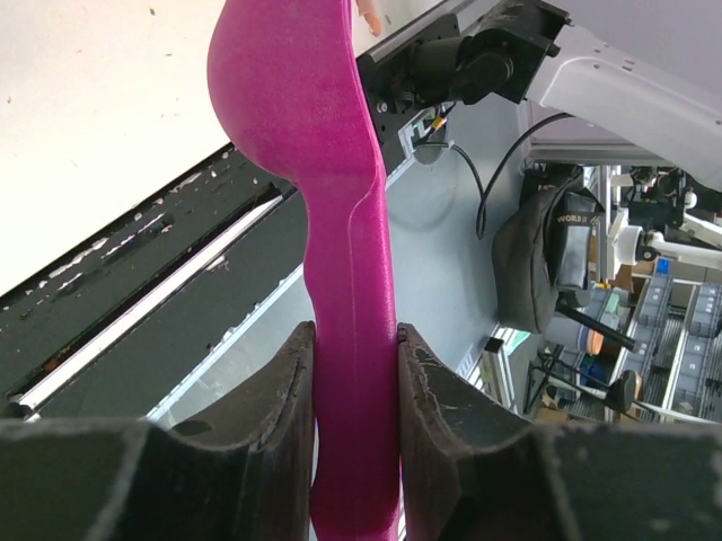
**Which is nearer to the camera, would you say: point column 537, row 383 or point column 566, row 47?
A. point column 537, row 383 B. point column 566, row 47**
B

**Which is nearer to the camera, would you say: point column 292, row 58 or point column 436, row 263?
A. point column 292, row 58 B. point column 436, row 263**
A

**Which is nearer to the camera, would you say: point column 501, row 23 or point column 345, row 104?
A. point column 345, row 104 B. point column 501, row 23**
A

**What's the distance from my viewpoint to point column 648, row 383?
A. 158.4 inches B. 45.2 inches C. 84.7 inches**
A

